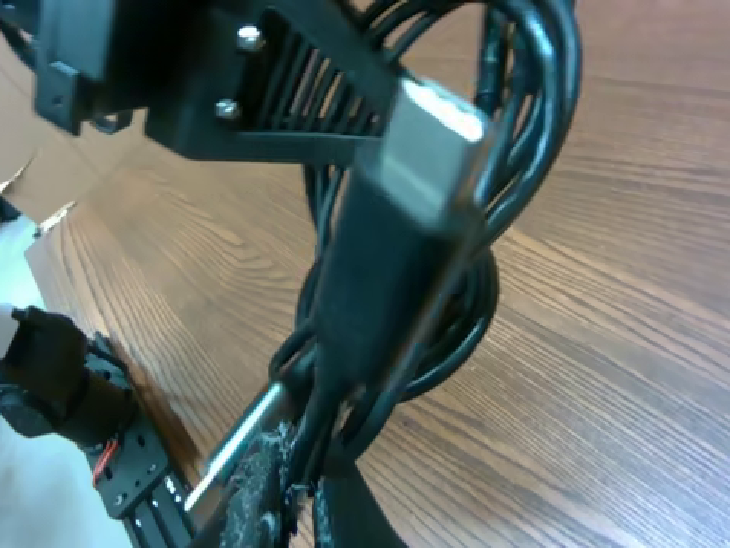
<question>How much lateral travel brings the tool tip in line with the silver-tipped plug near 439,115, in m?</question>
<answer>For the silver-tipped plug near 439,115: 0.016 m to the right.</answer>
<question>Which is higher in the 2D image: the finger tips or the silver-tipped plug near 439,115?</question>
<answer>In the 2D image, the silver-tipped plug near 439,115 appears higher than the finger tips.</answer>
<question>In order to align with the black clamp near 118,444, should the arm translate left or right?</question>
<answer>Going by the photo, left.</answer>
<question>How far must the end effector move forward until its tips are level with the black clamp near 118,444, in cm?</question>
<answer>It's 27.9 cm.</answer>
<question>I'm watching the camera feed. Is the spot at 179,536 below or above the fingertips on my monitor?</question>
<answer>The spot at 179,536 appears below the fingertips in the picture.</answer>
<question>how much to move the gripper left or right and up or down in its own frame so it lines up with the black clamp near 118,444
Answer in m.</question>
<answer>In the end effector's frame, pointing the fingers straight at the black clamp near 118,444 calls for a shift of 0.182 m to the left and 0.265 m down.</answer>
